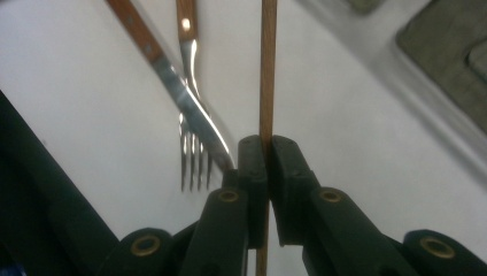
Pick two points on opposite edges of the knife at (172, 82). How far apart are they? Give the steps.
Physical span: about 1.3 cm
Opposite edges: (165, 87), (181, 77)
Apparent span = sqrt((181 - 165)^2 + (87 - 77)^2) = 19 px
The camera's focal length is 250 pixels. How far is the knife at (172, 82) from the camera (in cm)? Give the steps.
Depth = focal length * physical span / apparent span = 250 * 1.3 / 19 = 17.1 cm
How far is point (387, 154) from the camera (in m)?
0.171
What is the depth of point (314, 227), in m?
0.064
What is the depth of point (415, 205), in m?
0.166
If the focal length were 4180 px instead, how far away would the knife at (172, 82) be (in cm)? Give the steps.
Depth = focal length * physical span / apparent span = 4180 * 1.3 / 19 = 286.0 cm
